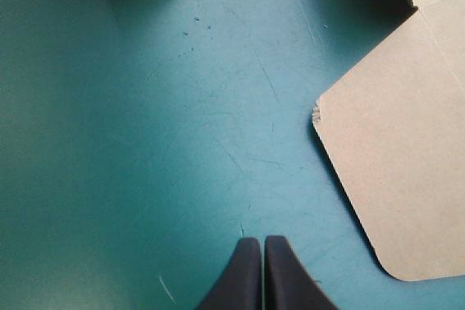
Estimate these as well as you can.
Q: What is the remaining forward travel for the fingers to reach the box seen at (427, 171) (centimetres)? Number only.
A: 14
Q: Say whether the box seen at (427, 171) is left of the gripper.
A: no
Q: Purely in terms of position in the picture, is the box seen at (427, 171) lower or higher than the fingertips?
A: higher
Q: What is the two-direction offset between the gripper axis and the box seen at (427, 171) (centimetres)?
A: 11 right, 3 down
